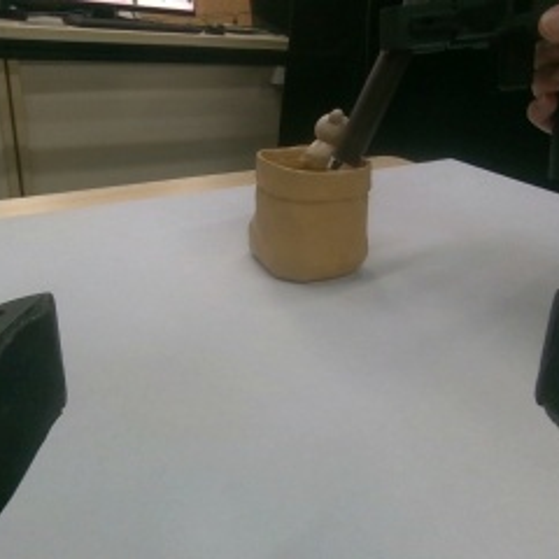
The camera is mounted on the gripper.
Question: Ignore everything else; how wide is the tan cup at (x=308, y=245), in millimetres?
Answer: 75 mm.

